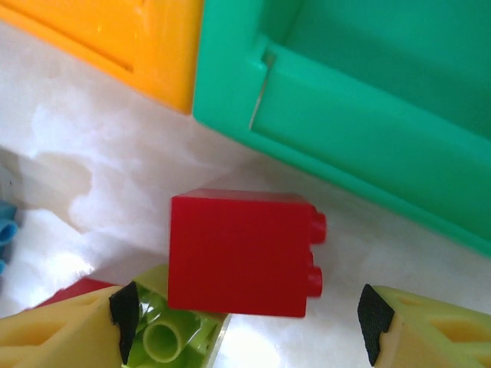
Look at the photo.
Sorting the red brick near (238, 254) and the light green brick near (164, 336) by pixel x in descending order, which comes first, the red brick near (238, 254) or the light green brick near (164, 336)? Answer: The red brick.
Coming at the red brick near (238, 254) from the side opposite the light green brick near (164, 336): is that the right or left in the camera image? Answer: Right.
